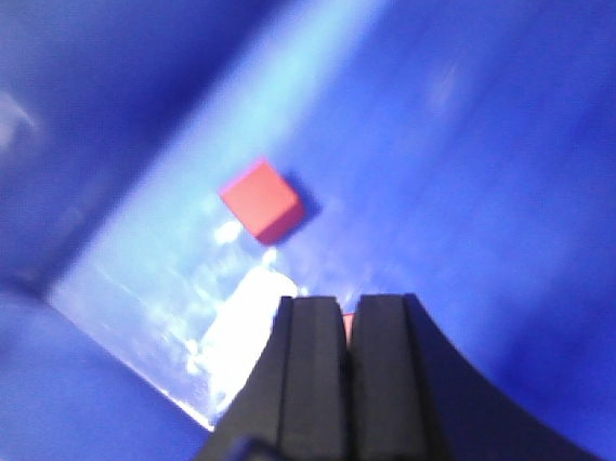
A gripper closing on the red cube needs an opening of about 1.8 in.
The z-distance from the camera to the red cube is 13.0 in.
